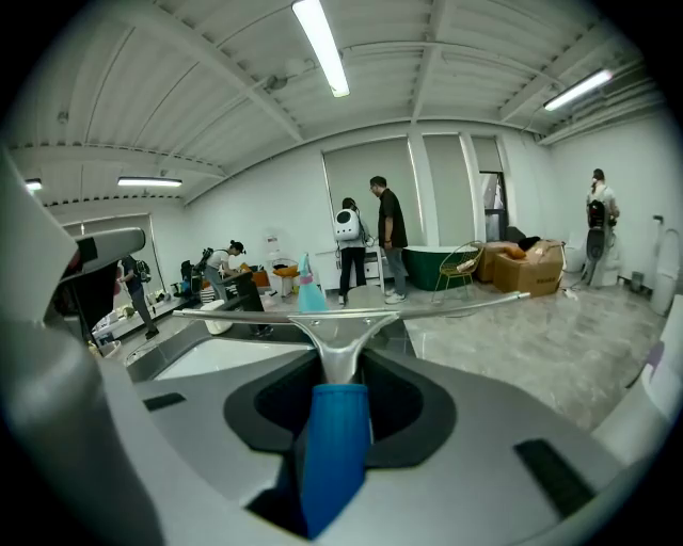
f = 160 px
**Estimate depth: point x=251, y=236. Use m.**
I'd say 3.088 meters.

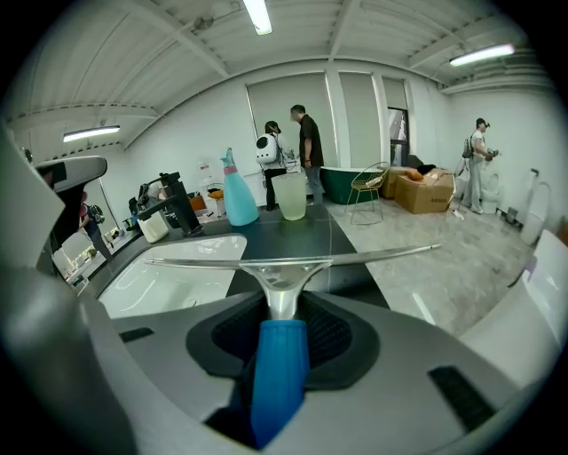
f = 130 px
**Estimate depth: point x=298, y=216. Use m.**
I'd say 0.309 meters.

